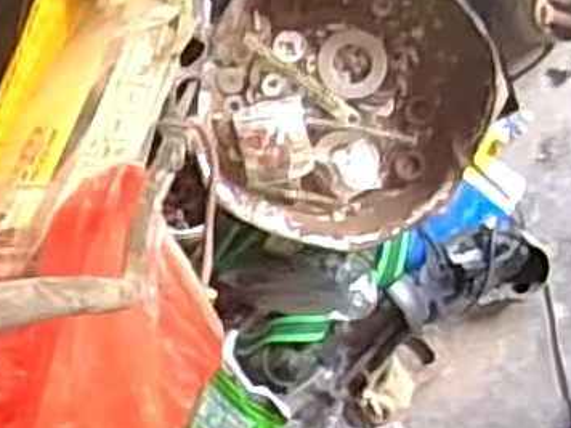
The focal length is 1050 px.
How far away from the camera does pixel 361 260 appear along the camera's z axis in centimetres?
104.3

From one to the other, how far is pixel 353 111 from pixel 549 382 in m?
0.37

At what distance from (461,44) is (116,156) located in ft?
2.07

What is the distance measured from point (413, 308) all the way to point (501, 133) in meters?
0.20

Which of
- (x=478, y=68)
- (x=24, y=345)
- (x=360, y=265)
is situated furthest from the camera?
(x=360, y=265)

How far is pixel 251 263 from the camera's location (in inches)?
41.17

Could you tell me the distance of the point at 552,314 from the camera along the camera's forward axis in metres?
1.09

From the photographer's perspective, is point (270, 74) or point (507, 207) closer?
point (270, 74)

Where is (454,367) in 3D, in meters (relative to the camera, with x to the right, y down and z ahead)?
(0.175, 0.159, 1.104)

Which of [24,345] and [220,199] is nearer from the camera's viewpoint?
[24,345]

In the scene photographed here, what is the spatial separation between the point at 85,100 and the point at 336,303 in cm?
72.0

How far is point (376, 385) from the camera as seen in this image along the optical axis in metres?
1.06

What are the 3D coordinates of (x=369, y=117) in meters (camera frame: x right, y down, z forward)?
(0.078, -0.090, 0.972)

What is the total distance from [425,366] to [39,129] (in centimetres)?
84.2

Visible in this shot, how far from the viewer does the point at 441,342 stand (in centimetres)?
109.4

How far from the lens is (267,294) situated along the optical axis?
104.8 centimetres

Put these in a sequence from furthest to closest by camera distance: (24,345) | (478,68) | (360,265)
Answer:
(360,265) > (478,68) > (24,345)

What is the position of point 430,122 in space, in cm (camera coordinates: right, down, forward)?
(13.3, -8.4, 96.4)

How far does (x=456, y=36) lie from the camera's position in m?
0.93

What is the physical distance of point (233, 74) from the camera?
0.97 meters

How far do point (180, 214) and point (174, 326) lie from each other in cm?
61.3

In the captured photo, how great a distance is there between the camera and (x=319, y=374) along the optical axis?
1.08 meters
